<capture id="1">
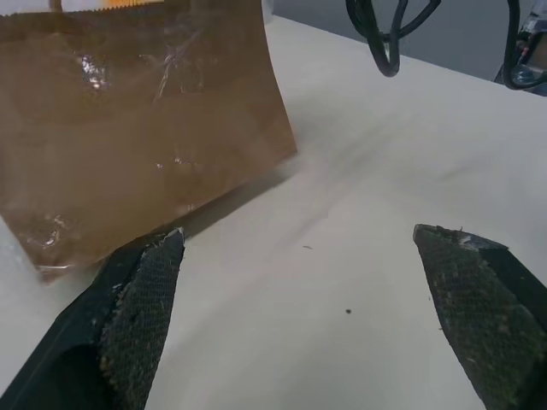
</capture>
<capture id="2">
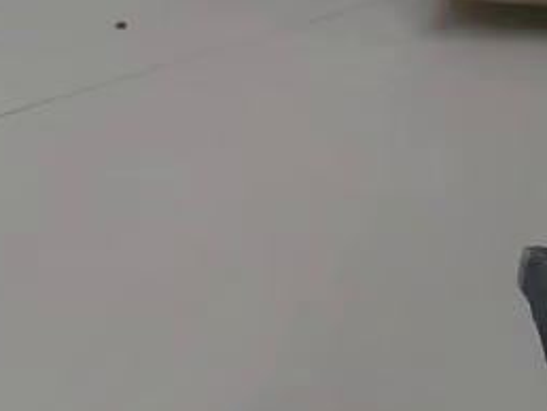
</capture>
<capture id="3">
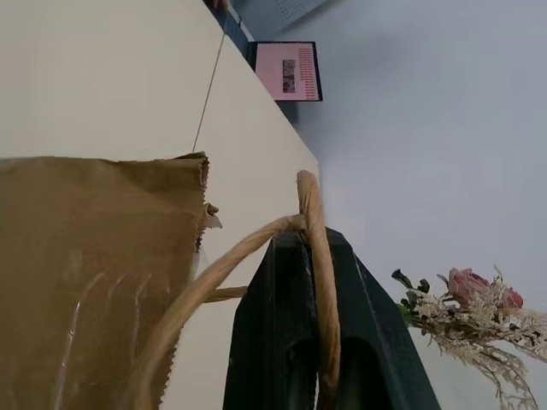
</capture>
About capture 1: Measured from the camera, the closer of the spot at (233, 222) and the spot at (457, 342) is the spot at (457, 342).
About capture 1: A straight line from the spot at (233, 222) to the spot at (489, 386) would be 20cm long.
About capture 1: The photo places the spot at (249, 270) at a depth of 22cm.
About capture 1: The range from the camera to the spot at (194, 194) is 23cm.
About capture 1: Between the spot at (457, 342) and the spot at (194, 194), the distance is 19cm.
